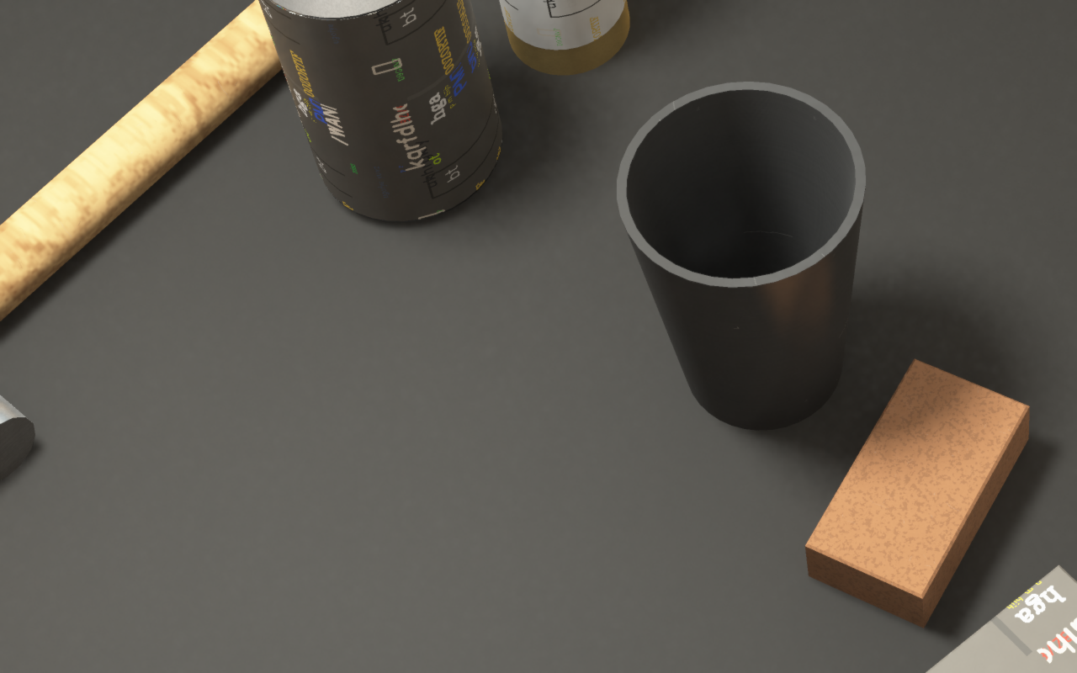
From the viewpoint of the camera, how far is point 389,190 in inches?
36.63

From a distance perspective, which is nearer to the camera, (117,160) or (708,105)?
(708,105)

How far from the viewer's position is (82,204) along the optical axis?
94.7cm

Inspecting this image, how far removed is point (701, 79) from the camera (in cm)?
96.7

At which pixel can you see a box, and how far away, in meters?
(918,492), 0.845 meters

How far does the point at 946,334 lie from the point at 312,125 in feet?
0.72

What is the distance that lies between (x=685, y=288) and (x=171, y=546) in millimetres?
204

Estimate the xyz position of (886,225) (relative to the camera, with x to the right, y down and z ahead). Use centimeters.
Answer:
(11.7, -3.8, 92.4)

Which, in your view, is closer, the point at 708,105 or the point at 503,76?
the point at 708,105

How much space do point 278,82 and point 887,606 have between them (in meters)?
0.30

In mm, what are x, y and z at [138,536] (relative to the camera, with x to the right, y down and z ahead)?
(-131, 65, 900)

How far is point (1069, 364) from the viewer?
2.909 ft

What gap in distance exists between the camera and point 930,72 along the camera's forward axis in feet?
3.13

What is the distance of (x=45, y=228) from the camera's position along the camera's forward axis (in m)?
0.94

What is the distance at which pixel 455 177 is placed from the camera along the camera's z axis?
0.94m

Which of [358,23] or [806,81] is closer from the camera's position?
[358,23]

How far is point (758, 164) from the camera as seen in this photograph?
85.9cm

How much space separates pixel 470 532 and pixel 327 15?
0.17 m
